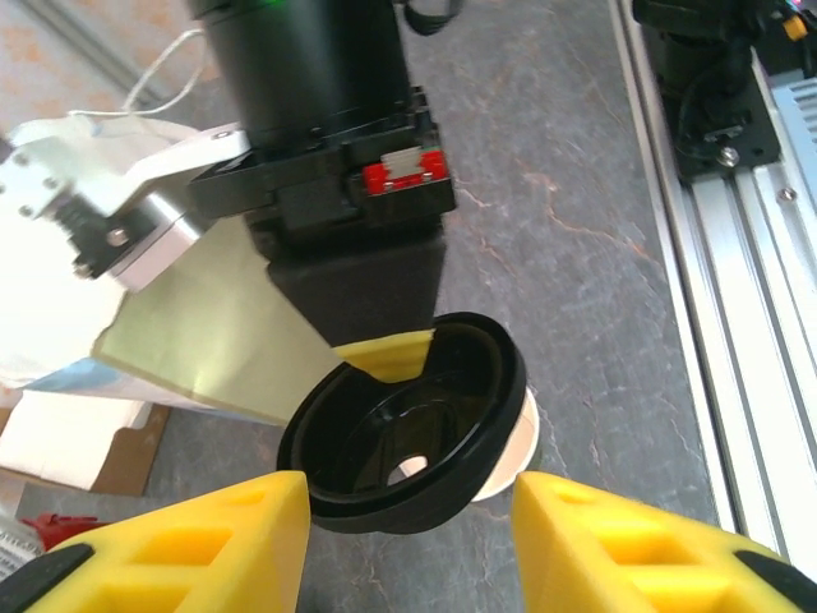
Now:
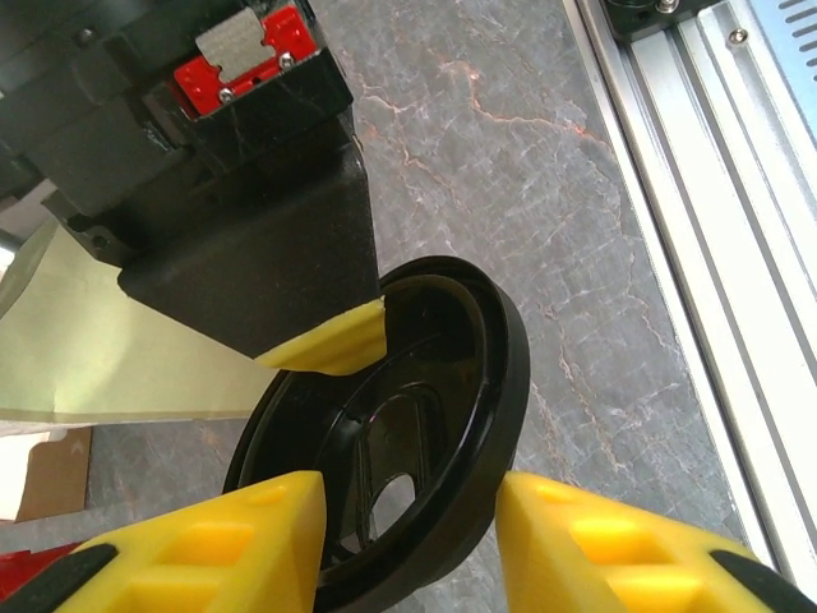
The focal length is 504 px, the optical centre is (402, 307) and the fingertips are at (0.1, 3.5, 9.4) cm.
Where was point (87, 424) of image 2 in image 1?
[210, 406]
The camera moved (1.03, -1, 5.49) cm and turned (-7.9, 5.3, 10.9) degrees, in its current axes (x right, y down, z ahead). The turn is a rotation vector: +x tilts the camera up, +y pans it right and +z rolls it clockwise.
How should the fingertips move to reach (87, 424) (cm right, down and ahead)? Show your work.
Same point in image 1: (210, 406)
Lens distortion: small
With the camera's turn undone = (210, 406) rotated by (7.9, -5.3, -10.9) degrees = (176, 377)
Disparity in x = 176 − 87 = 89 px
Pixels from centre = 176 − 402 = -226 px
Depth = (focal length × move right − pixels from centre × move ahead) ÷ disparity = (504 × 1.03 − (-226) × 5.49) ÷ 89 = (519.12 − (-1240.74)) ÷ 89 = 1759.86 ÷ 89 = 19.8 cm
Right of the camera = (x − centre x) × depth ÷ focal length = (87 − 402) × 19.8 ÷ 504 = -12.4 cm
Down from the camera = (y − centre y) × depth ÷ focal length = (424 − 307) × 19.8 ÷ 504 = 4.6 cm
Offset = (right, down, depth) − fingertips = (-12.4, 4.6, 19.8) − (0.1, 3.5, 9.4) = (-12.5, 1.1, 10.4) cm
Is that point where the fingertips would close? no
